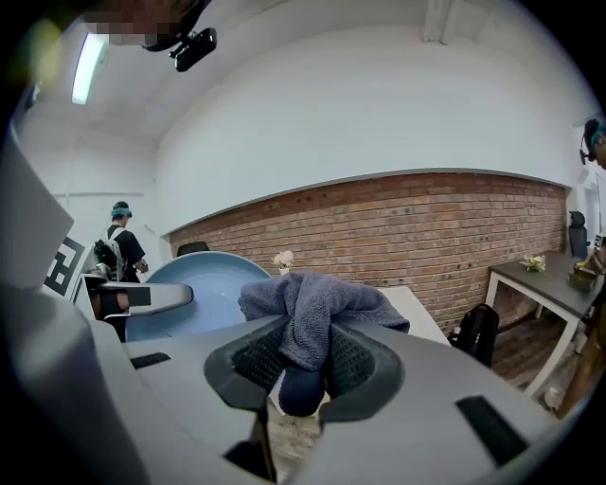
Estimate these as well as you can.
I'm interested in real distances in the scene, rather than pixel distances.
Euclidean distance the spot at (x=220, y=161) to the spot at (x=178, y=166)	97.8 cm
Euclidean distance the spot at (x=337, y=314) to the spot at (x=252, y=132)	137.0 cm
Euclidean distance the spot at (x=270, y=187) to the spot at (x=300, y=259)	58.6 cm
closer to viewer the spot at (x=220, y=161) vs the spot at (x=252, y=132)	the spot at (x=252, y=132)
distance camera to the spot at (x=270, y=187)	97.5 cm
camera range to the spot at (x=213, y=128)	112.3 cm
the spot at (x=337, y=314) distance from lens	9.6 cm
